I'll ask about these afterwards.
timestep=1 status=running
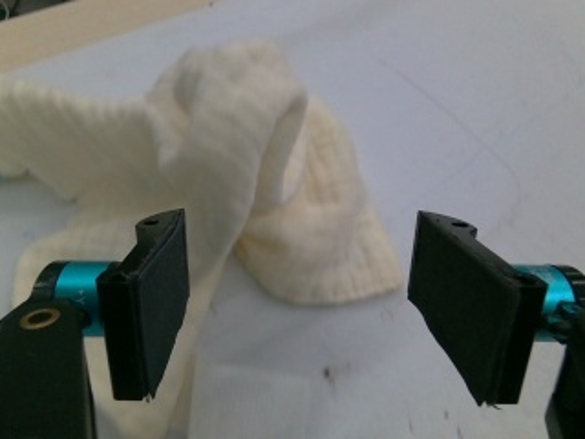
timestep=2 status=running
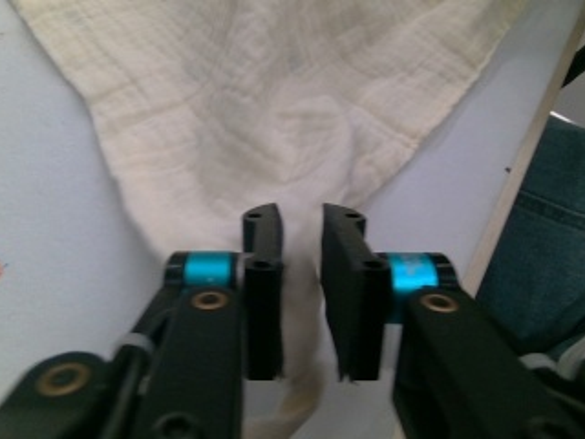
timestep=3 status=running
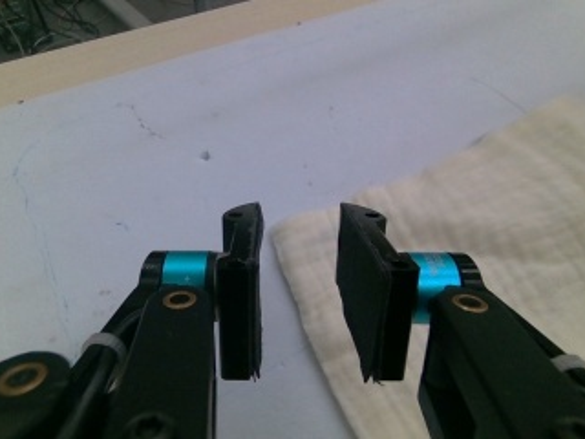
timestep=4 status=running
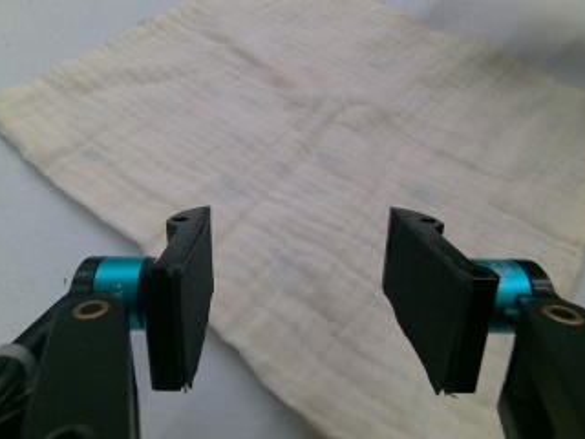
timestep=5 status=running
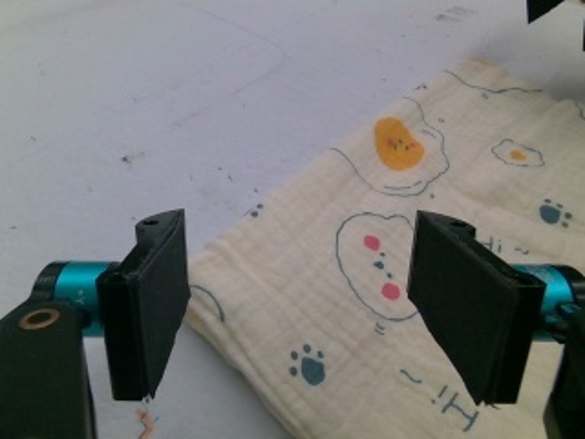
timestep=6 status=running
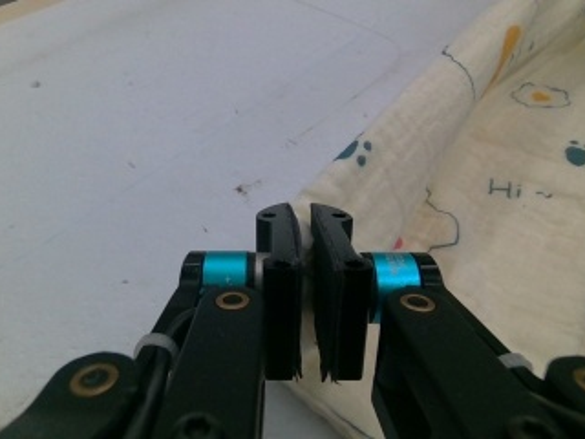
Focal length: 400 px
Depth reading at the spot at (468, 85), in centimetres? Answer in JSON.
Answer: {"value_cm": 16.6}
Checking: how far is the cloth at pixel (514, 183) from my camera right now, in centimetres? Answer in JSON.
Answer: {"value_cm": 19.3}
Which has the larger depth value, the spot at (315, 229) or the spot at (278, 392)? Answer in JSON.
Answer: {"value": "spot at (278, 392)"}
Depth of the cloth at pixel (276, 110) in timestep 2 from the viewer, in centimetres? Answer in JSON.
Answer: {"value_cm": 18.2}
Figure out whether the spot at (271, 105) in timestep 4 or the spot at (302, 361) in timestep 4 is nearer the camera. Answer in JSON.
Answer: {"value": "spot at (302, 361) in timestep 4"}
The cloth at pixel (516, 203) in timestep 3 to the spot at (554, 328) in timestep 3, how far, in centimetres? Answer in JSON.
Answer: {"value_cm": 6.7}
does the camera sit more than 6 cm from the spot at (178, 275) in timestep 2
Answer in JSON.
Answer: {"value": true}
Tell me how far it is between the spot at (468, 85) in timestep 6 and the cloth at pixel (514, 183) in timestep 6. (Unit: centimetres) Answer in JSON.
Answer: {"value_cm": 5.6}
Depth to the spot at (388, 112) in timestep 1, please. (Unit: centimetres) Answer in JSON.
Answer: {"value_cm": 25.8}
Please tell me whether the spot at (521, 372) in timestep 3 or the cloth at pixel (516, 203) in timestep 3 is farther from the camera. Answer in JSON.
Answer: {"value": "cloth at pixel (516, 203) in timestep 3"}
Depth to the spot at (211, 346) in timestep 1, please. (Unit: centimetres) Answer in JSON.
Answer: {"value_cm": 16.9}
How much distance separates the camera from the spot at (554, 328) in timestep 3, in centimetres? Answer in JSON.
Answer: {"value_cm": 17.7}
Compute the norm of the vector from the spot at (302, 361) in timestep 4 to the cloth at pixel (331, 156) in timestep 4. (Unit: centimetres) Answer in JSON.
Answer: {"value_cm": 11.3}
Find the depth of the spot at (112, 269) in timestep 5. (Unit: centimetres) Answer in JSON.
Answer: {"value_cm": 7.3}
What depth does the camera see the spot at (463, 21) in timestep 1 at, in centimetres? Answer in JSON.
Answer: {"value_cm": 32.2}
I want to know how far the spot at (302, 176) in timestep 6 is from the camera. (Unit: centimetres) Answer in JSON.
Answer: {"value_cm": 19.2}
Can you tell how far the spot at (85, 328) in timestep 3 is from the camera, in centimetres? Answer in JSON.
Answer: {"value_cm": 15.4}
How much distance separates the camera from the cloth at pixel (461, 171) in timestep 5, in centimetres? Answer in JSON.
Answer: {"value_cm": 24.2}
